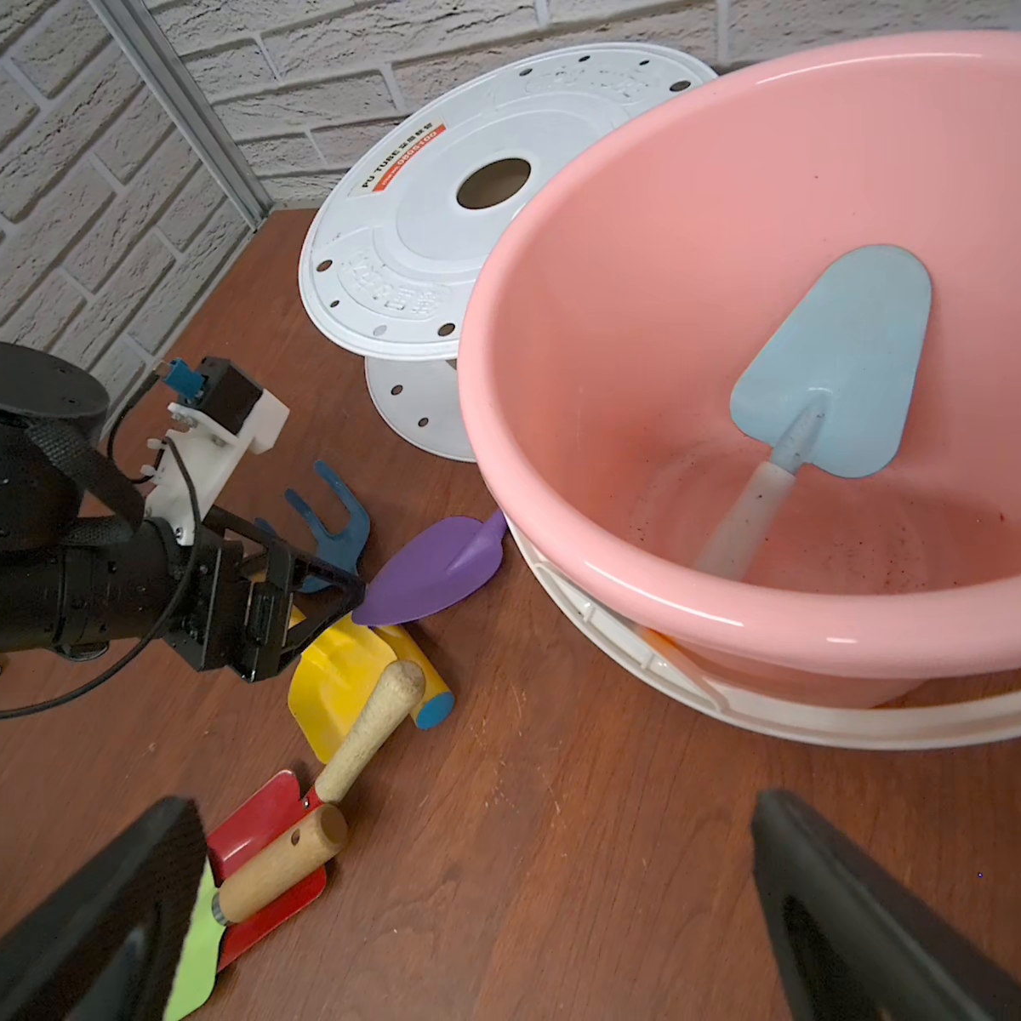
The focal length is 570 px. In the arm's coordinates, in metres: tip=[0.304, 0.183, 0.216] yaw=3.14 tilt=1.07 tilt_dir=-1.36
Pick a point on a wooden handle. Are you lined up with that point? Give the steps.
Wooden handle: pixel (316, 838)
Spot straight below the gripper: (648, 872)
Error right in the image ≈ -0.154 m
Error up in the image ≈ 0.013 m
Image right, in the arm's axes = (cos(yaw), sin(yaw)) = (cos(3.14), sin(3.14)) = (-1.000, 0.002)
Image up, in the arm's axes = (-sin(yaw), cos(yaw)) = (-0.002, -1.000)
Move = error right * image right + error up * image up = -0.154 * (-1.000, 0.002) + 0.013 * (-0.002, -1.000) = (0.154, -0.013) m
Goal = tip + move = (0.304, 0.183) + (0.154, -0.013) = (0.458, 0.170) m
Distance to move = sqrt(0.154^2 + (-0.013)^2) = 0.155 m
Lined up (within 0.02 m)? 0.155 >= 0.02, so no
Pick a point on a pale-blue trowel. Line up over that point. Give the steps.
Pale-blue trowel: pixel (826, 388)
Spot straight below the gripper: (648, 872)
Error right in the image ≈ 0.114 m
Error up in the image ≈ 0.172 m
Image right, in the arm's axes = (cos(yaw), sin(yaw)) = (cos(3.14), sin(3.14)) = (-1.000, 0.002)
Image up, in the arm's axes = (-sin(yaw), cos(yaw)) = (-0.002, -1.000)
Move = error right * image right + error up * image up = 0.114 * (-1.000, 0.002) + 0.172 * (-0.002, -1.000) = (-0.114, -0.172) m
Goal = tip + move = (0.304, 0.183) + (-0.114, -0.172) = (0.190, 0.011) m
Distance to move = sqrt((-0.114)^2 + (-0.172)^2) = 0.206 m
Already lined up (within 0.02 m)? 0.206 >= 0.02, so no
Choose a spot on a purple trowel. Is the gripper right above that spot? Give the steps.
Purple trowel: pixel (441, 568)
Spot straight below the gripper: (648, 872)
Error right in the image ≈ -0.108 m
Error up in the image ≈ 0.159 m
Image right, in the arm's axes = (cos(yaw), sin(yaw)) = (cos(3.14), sin(3.14)) = (-1.000, 0.002)
Image up, in the arm's axes = (-sin(yaw), cos(yaw)) = (-0.002, -1.000)
Move = error right * image right + error up * image up = -0.108 * (-1.000, 0.002) + 0.159 * (-0.002, -1.000) = (0.108, -0.159) m
Goal = tip + move = (0.304, 0.183) + (0.108, -0.159) = (0.412, 0.024) m
Distance to move = sqrt(0.108^2 + (-0.159)^2) = 0.192 m
Lined up (within 0.02 m)? 0.192 >= 0.02, so no
